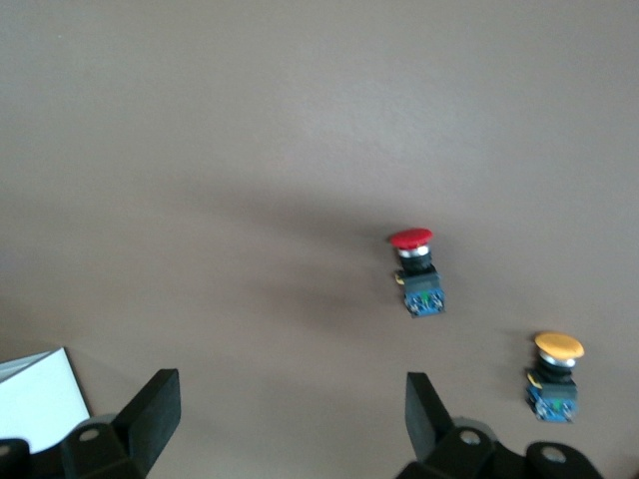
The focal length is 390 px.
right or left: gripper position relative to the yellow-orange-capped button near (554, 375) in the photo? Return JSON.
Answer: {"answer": "left"}
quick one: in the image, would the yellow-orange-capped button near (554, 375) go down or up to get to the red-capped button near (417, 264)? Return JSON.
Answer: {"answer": "up"}
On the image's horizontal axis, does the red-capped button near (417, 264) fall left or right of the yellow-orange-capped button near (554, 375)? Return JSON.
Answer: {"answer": "left"}
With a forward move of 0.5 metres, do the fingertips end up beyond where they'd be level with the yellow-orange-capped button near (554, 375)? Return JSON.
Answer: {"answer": true}
